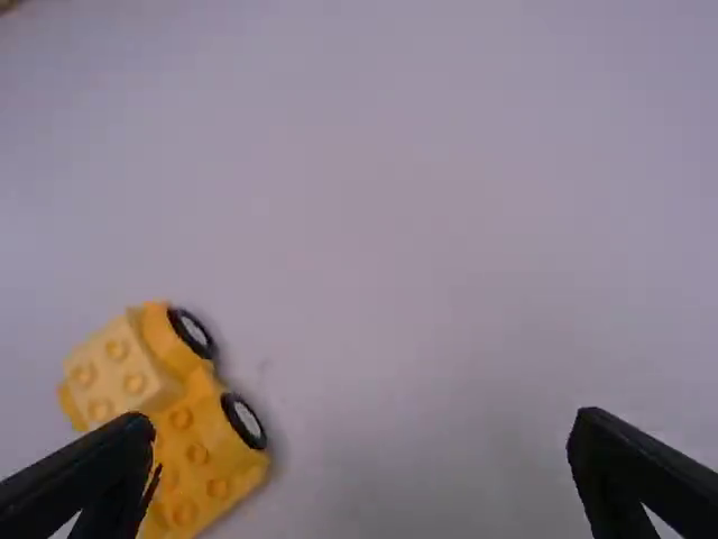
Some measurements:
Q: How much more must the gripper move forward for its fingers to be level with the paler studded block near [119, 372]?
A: 66 millimeters.
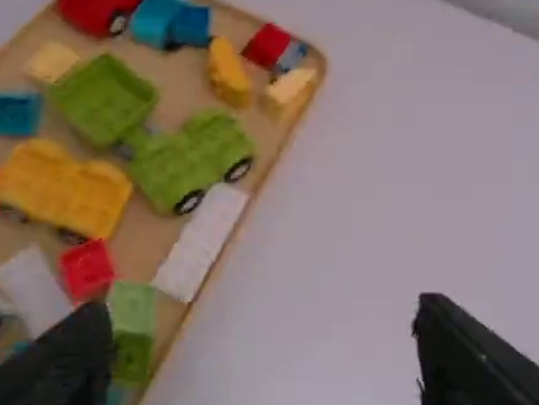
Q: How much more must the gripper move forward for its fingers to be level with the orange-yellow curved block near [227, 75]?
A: 332 millimeters.
